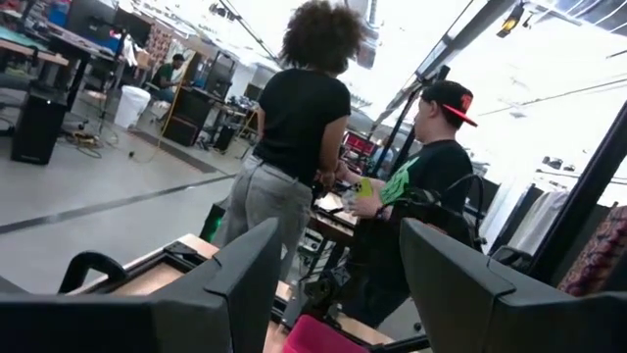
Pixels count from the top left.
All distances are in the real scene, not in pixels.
A straight line from the spot at pixel [509, 189] to the spot at pixel [200, 203] would be 404cm long.
A straight line from the spot at pixel [100, 162] to the spot at pixel [147, 235] would be 144cm long.
A straight line from the spot at pixel [85, 238] to the spot at pixel [320, 126] would be 187cm long.
The spot at pixel [168, 41] has a depth from the camera of 506cm.
